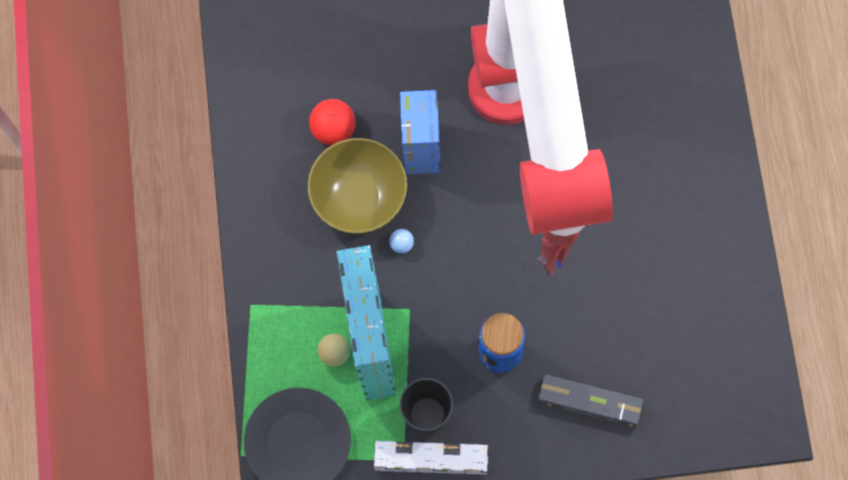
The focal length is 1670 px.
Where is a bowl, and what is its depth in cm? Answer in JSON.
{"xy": [357, 185], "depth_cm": 302.5}
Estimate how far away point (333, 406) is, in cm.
289.8
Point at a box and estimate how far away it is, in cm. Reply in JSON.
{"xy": [366, 322], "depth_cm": 265.2}
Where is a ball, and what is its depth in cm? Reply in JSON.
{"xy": [401, 241], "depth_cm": 295.4}
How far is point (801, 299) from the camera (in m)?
3.668
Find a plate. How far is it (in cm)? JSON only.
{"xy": [297, 436], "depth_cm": 289.8}
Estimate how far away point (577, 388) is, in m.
2.881
